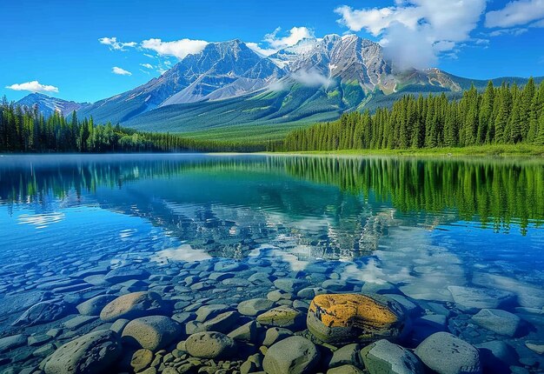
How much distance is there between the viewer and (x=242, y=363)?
817 cm

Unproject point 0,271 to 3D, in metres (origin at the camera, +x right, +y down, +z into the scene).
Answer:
(-10.89, 3.40, 14.05)

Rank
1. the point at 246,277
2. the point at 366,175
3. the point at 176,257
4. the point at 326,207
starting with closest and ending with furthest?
the point at 246,277, the point at 176,257, the point at 326,207, the point at 366,175

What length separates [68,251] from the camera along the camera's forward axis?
16859 millimetres

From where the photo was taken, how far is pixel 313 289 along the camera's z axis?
12.2 meters

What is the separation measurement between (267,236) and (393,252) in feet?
22.5

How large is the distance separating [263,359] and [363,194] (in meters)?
29.2

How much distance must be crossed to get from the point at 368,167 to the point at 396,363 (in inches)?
2774

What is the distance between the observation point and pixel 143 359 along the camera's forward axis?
27.3 ft

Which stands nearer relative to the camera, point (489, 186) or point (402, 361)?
point (402, 361)

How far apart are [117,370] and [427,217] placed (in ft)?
69.5

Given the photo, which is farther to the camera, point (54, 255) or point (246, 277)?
point (54, 255)

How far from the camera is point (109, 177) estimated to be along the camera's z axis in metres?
54.9

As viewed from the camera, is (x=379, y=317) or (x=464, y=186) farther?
(x=464, y=186)

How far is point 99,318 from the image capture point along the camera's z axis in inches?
404

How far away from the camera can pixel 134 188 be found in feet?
136

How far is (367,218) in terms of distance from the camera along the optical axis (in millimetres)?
24062

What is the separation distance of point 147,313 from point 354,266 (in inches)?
326

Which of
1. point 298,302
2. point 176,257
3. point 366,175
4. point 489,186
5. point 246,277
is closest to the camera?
point 298,302

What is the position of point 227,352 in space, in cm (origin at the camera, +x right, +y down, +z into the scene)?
(-108, 399, 845)

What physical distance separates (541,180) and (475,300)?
38.3 metres

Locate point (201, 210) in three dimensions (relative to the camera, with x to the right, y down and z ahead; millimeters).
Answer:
(-5673, 1845, 28047)

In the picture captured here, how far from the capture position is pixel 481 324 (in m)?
9.70
